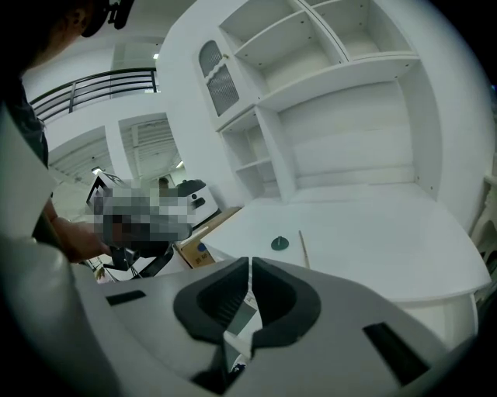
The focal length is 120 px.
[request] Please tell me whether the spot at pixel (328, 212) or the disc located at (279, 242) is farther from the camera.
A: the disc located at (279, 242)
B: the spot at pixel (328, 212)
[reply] B
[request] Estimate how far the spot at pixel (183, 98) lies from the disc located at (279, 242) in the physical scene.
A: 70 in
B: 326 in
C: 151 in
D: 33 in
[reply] A
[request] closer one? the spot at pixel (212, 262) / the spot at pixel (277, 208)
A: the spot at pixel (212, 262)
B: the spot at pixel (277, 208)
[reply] B
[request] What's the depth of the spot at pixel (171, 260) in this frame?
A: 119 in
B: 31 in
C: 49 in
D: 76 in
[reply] B
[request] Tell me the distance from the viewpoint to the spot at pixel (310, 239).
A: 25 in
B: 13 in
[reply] B
